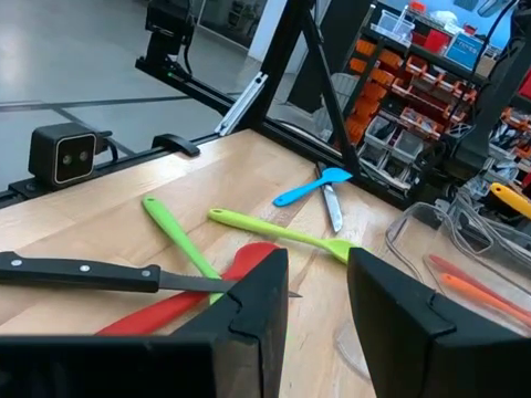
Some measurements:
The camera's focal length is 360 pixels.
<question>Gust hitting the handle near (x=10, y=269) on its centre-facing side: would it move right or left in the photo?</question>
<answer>Left.</answer>
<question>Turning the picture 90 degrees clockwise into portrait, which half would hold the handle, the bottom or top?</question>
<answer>Top.</answer>
